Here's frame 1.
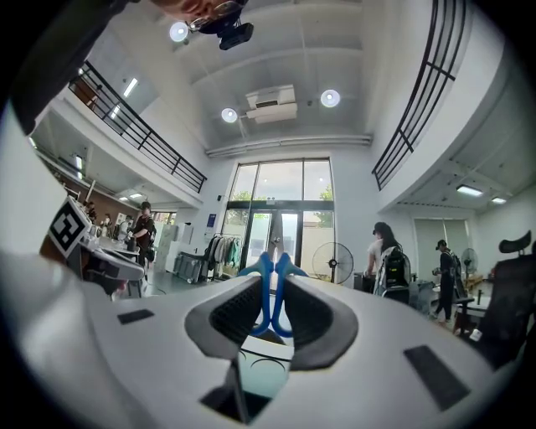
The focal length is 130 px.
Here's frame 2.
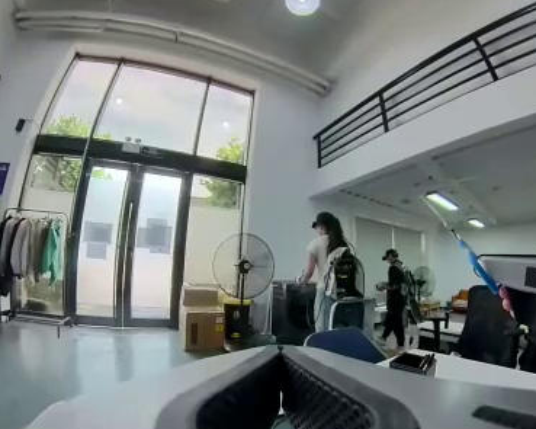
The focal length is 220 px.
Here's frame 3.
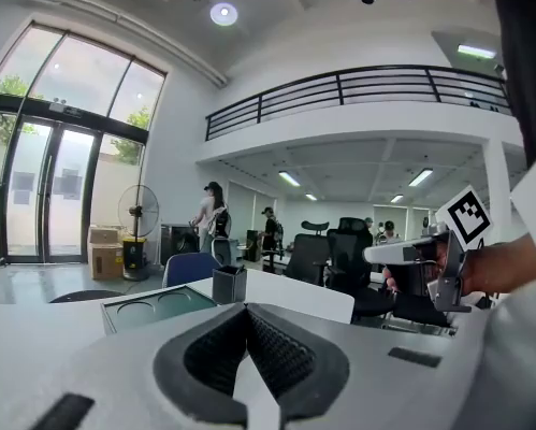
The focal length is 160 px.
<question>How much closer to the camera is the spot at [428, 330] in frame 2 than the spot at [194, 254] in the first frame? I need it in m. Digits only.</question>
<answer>1.71</answer>
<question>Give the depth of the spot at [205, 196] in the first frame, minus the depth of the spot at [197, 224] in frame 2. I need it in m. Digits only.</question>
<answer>0.99</answer>
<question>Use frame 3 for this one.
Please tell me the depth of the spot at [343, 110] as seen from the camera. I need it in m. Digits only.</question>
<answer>2.15</answer>
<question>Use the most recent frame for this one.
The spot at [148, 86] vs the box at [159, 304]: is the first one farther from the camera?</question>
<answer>yes</answer>
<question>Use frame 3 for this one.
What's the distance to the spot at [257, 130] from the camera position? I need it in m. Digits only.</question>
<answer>2.89</answer>
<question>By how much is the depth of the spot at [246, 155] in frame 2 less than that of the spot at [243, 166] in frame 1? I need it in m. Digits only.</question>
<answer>0.93</answer>
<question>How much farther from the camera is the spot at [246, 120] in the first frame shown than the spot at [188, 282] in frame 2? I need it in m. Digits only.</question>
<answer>0.96</answer>
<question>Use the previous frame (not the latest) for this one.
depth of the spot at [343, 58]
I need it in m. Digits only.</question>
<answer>3.93</answer>
